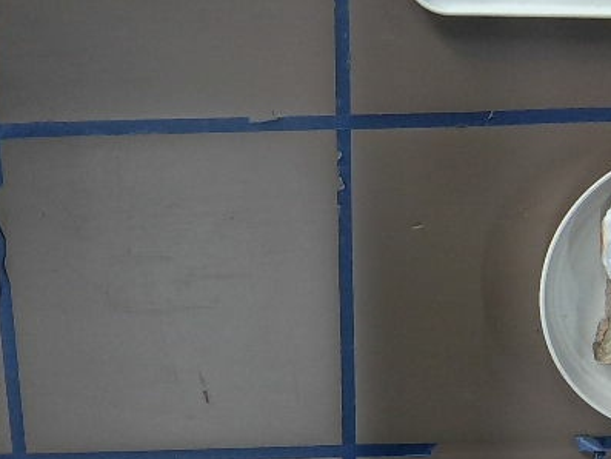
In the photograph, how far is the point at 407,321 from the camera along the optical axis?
51.0 cm

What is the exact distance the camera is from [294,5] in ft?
1.57

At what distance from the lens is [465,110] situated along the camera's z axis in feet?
1.59

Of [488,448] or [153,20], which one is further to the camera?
[488,448]

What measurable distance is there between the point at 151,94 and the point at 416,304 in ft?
0.77

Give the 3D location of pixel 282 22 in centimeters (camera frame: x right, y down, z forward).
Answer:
(-1.5, -14.0, 48.0)

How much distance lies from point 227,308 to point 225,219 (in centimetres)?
6.5

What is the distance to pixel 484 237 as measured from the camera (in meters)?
0.50

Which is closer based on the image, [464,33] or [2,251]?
[464,33]

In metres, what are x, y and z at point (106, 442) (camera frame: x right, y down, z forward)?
(-0.146, 0.157, 0.534)

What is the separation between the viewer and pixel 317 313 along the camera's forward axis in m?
0.51

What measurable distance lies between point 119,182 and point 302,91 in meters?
0.14

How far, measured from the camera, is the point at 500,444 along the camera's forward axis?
0.52 meters

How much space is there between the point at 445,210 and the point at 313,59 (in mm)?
139

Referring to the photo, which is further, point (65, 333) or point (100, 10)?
point (65, 333)

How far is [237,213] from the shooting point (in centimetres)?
50.2

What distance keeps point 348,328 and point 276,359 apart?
5.7 centimetres

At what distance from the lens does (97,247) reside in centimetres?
51.0

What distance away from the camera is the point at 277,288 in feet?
1.67

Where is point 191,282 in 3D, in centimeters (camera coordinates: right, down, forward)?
(-8.1, 3.8, 51.1)
